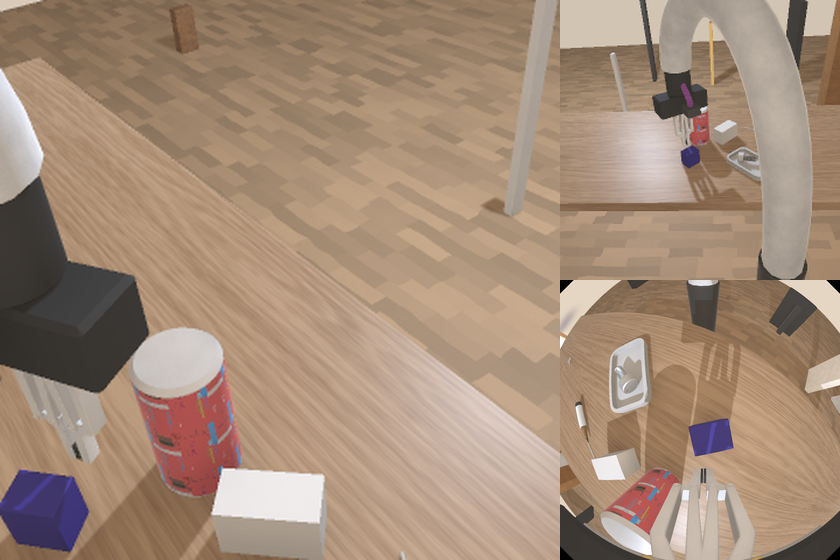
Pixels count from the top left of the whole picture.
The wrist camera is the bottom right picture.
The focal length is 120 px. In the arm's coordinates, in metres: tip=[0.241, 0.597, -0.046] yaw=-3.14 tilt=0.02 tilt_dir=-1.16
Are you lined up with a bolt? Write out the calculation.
Bolt: pixel (626, 380)
Going straight down, the gripper lands at: (703, 461)
Error right in the picture ≈ -0.112 m
Error up in the picture ≈ 0.119 m
Picture right, in the arm's axes = (cos(yaw), sin(yaw)) = (cos(-3.14), sin(-3.14)) = (-1.000, -0.002)
Picture up, in the arm's axes = (-sin(yaw), cos(yaw)) = (0.002, -1.000)
Move = error right × picture right + error up × picture up = -0.112 × (-1.000, -0.002) + 0.119 × (0.002, -1.000) = (0.112, -0.119) m
New position = tip + move = (0.241, 0.597) + (0.112, -0.119) = (0.353, 0.478) m
Distance to move = √(0.112² + (-0.119)²) = 0.163 m
Lined up (within 0.02 m)? 0.163 ≥ 0.02, so no
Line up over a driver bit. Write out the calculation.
Driver bit: pixel (590, 449)
Going straight down, the gripper lands at: (703, 461)
Error right in the picture ≈ -0.252 m
Error up in the picture ≈ -0.006 m (measured in the arm's xy plane; from this camera angle, the point appears above the landing spot)
Picture right, in the arm's axes = (cos(yaw), sin(yaw)) = (cos(-3.14), sin(-3.14)) = (-1.000, -0.002)
Picture up, in the arm's axes = (-sin(yaw), cos(yaw)) = (0.002, -1.000)
Move = error right × picture right + error up × picture up = -0.252 × (-1.000, -0.002) + (-0.006) × (0.002, -1.000) = (0.252, 0.007) m
New position = tip + move = (0.241, 0.597) + (0.252, 0.007) = (0.493, 0.604) m
Distance to move = √(0.252² + 0.007²) = 0.252 m
Lined up to begin with (within 0.02 m)? 0.252 ≥ 0.02, so no
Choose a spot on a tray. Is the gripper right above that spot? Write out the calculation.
Tray: pixel (633, 366)
Going straight down, the gripper lands at: (703, 461)
Error right in the picture ≈ -0.125 m
Error up in the picture ≈ 0.158 m
Picture right, in the arm's axes = (cos(yaw), sin(yaw)) = (cos(-3.14), sin(-3.14)) = (-1.000, -0.002)
Picture up, in the arm's axes = (-sin(yaw), cos(yaw)) = (0.002, -1.000)
Move = error right × picture right + error up × picture up = -0.125 × (-1.000, -0.002) + 0.158 × (0.002, -1.000) = (0.125, -0.158) m
New position = tip + move = (0.241, 0.597) + (0.125, -0.158) = (0.366, 0.439) m
Distance to move = √(0.125² + (-0.158)²) = 0.201 m
Lined up (within 0.02 m)? 0.201 ≥ 0.02, so no
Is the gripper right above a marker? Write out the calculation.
Marker: pixel (581, 419)
Going straight down, the gripper lands at: (703, 461)
Error right in the picture ≈ -0.269 m
Error up in the picture ≈ 0.063 m
Picture right, in the arm's axes = (cos(yaw), sin(yaw)) = (cos(-3.14), sin(-3.14)) = (-1.000, -0.002)
Picture up, in the arm's axes = (-sin(yaw), cos(yaw)) = (0.002, -1.000)
Move = error right × picture right + error up × picture up = -0.269 × (-1.000, -0.002) + 0.063 × (0.002, -1.000) = (0.269, -0.062) m
New position = tip + move = (0.241, 0.597) + (0.269, -0.062) = (0.510, 0.535) m
Distance to move = √(0.269² + (-0.062)²) = 0.276 m
Lined up (within 0.02 m)? 0.276 ≥ 0.02, so no
